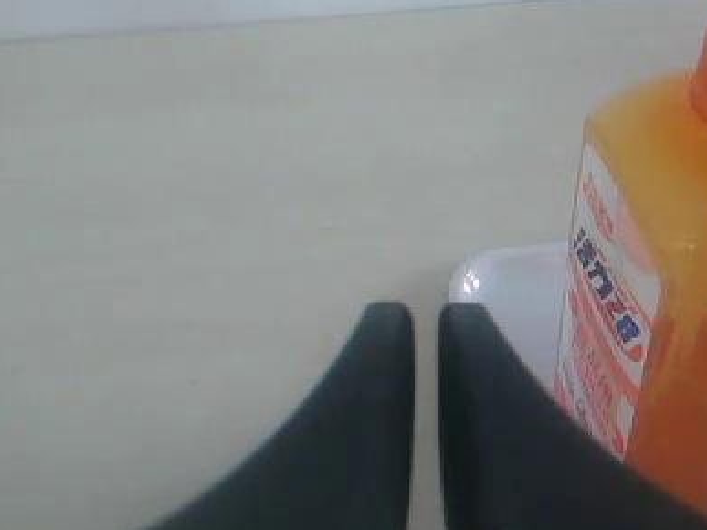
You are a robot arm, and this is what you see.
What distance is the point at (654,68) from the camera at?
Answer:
602 mm
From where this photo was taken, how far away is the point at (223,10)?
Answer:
648 mm
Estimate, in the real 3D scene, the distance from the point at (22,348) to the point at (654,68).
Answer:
431 mm
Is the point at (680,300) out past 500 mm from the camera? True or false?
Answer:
False
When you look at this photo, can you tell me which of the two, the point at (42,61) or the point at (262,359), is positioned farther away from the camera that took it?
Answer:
The point at (42,61)
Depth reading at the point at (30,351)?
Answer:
470 mm
